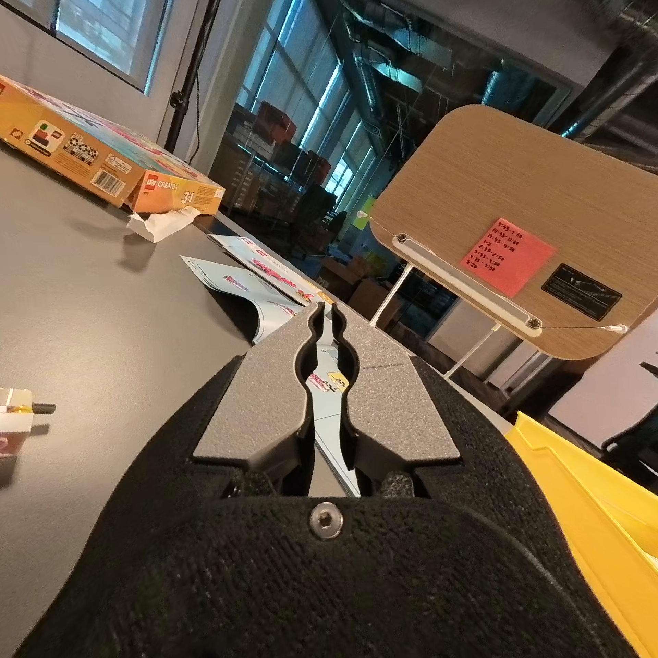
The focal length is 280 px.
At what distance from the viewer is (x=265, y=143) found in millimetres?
3422

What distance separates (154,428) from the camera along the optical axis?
0.156m

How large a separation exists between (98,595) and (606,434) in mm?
5545

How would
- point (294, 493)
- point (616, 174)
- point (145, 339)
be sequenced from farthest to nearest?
1. point (616, 174)
2. point (145, 339)
3. point (294, 493)

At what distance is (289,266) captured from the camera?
0.598m

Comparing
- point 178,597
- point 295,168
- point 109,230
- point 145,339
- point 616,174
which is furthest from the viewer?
point 295,168

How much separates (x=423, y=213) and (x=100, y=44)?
3.473 metres

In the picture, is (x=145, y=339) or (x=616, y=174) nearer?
(x=145, y=339)

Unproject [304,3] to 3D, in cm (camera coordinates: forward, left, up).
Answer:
(343.1, 30.9, 404.0)

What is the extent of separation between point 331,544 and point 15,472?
0.144 m

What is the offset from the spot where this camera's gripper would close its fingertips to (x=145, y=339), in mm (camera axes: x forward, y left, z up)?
(53, 137, -21)

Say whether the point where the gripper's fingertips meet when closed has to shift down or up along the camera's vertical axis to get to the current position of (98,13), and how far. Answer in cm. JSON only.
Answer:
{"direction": "up", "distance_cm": 243.8}

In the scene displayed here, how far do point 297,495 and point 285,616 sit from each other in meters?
0.142

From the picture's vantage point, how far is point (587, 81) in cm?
193.7

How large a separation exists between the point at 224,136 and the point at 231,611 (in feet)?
13.270

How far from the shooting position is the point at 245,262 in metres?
0.451

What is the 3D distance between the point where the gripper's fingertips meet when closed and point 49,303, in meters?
0.191

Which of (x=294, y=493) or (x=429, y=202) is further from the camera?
(x=429, y=202)

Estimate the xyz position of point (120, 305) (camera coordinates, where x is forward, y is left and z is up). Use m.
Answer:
(0.221, 0.166, 0.018)

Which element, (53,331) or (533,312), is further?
(533,312)

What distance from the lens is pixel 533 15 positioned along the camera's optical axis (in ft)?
6.408

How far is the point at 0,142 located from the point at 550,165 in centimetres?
67.9

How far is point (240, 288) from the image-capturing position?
1.200 ft

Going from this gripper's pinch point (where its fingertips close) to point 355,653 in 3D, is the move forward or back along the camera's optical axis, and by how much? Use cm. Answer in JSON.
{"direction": "back", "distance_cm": 11.6}

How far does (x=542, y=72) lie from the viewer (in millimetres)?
2041

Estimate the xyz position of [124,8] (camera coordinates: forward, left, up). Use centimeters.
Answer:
(225.5, 166.7, 261.9)

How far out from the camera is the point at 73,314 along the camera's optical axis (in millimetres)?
190
